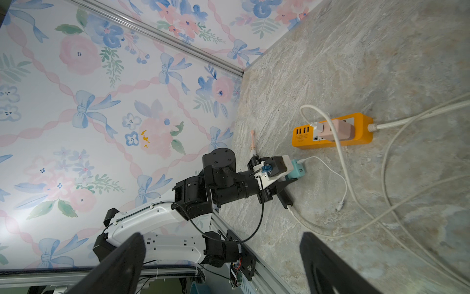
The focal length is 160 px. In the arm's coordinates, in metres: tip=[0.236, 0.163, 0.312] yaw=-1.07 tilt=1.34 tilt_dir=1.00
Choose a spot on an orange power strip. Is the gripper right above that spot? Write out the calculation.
Orange power strip: pixel (304, 141)
Spot straight below the gripper: (442, 254)
Error right in the picture ≈ -0.114 m
Error up in the picture ≈ 0.216 m
Picture right, in the arm's axes = (cos(yaw), sin(yaw)) = (cos(-1.07), sin(-1.07)) = (0.480, -0.877)
Picture up, in the arm's axes = (-sin(yaw), cos(yaw)) = (0.877, 0.480)
Move = error right × picture right + error up × picture up = -0.114 × (0.480, -0.877) + 0.216 × (0.877, 0.480) = (0.135, 0.204) m
New position = tip + move = (0.236, 0.163) + (0.135, 0.204) = (0.371, 0.367) m
Distance to move = √(0.135² + 0.204²) = 0.245 m
Lined up (within 0.02 m)? 0.245 ≥ 0.02, so no
